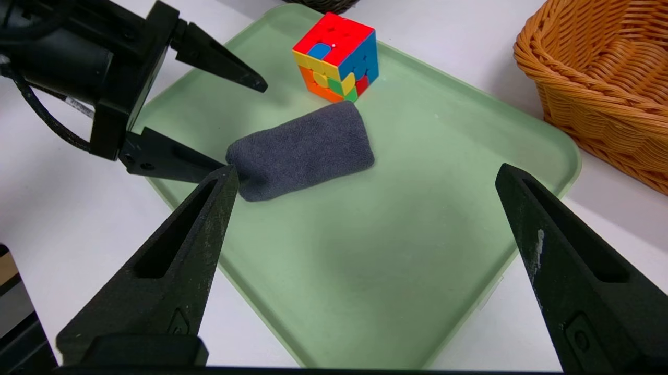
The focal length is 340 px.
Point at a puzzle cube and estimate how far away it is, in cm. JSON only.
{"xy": [335, 52], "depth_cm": 29.6}
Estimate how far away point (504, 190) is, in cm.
11.4
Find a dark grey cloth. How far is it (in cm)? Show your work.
Location: (314, 150)
Opposite edges: (288, 122), (310, 186)
Apparent size = sqrt((310 - 288)^2 + (186 - 122)^2) = 68 px
Physical size: about 5.7 cm
Depth = focal length * physical size / apparent size = 340 * 5.7 / 68 = 28.5 cm
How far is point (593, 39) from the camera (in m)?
0.29
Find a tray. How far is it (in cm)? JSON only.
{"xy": [365, 259], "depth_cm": 26.2}
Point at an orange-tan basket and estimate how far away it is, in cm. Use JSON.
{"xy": [592, 42], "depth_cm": 29.3}
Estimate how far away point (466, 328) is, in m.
0.23
